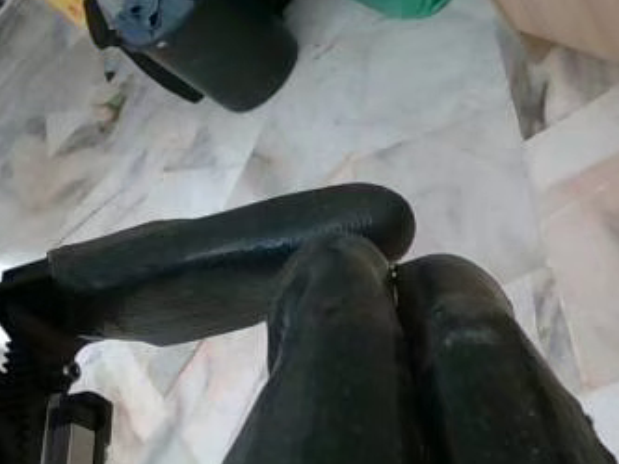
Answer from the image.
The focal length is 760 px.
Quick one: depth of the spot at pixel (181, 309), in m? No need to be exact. 0.15 m, roughly.
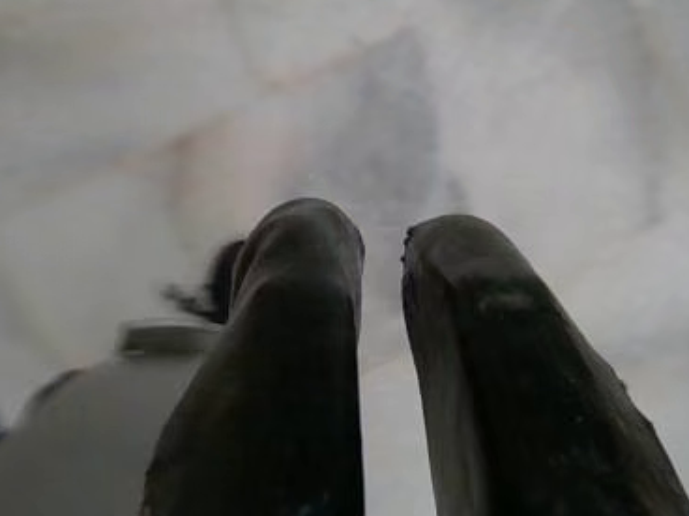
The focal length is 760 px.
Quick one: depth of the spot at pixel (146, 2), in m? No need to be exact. 0.63 m, roughly.
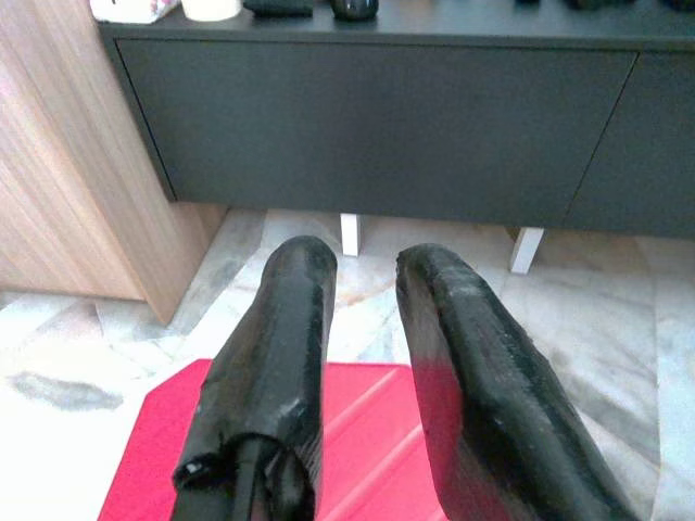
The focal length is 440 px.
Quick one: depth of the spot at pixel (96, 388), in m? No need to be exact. 0.86 m, roughly.
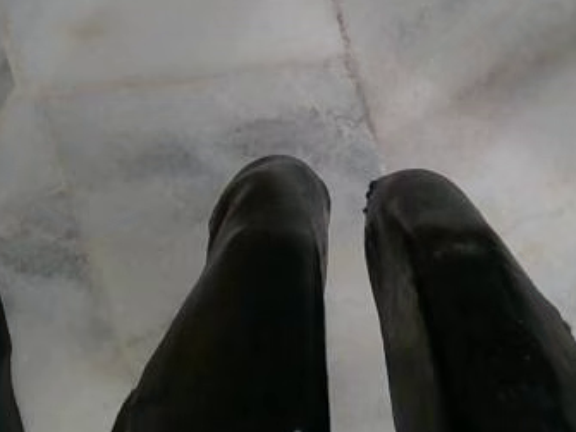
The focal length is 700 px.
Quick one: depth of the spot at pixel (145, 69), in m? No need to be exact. 0.65 m, roughly.
